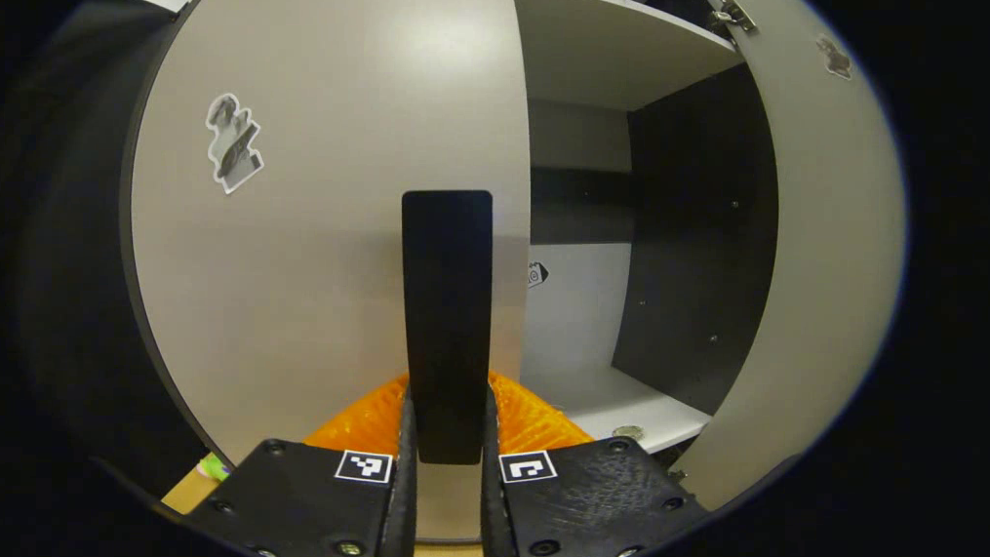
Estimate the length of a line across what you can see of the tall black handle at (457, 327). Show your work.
True span ≈ 2.9 cm
Endpoints: (406, 327), (490, 327)
Span in the image = 490 - 406 = 84 px
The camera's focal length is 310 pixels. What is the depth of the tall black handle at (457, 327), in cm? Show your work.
Distance from the camera = focal length · true span / span in the image = 310 · 2.9 / 84 = 10.7 cm
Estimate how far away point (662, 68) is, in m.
0.237
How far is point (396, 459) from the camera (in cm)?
6.7
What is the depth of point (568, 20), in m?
0.192
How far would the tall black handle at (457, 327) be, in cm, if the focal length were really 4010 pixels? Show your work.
Distance from the camera = focal length · true span / span in the image = 4010 · 2.9 / 84 = 138.4 cm
